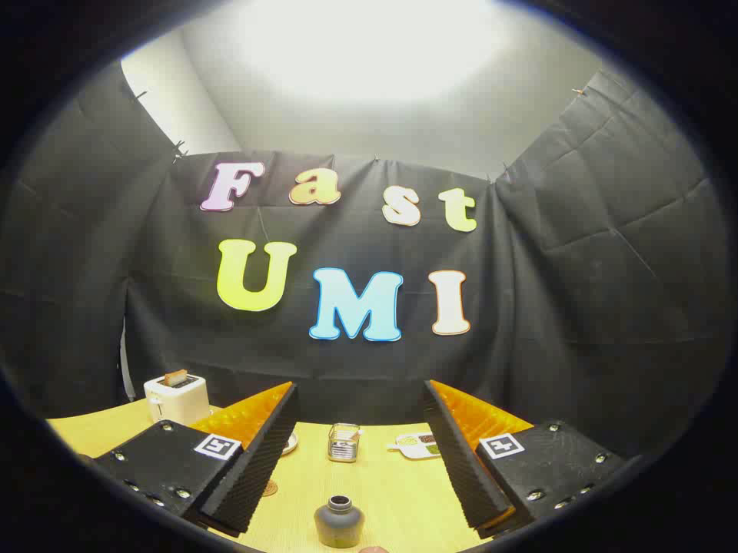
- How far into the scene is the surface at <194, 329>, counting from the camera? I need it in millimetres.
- 801 millimetres
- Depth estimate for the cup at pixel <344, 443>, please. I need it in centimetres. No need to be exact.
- 47 centimetres
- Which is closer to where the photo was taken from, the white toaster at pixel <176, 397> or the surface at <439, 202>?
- The white toaster at pixel <176, 397>
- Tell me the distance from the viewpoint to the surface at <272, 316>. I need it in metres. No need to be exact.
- 0.84 metres
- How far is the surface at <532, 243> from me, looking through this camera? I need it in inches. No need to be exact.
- 34 inches
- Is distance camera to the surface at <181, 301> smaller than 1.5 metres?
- Yes
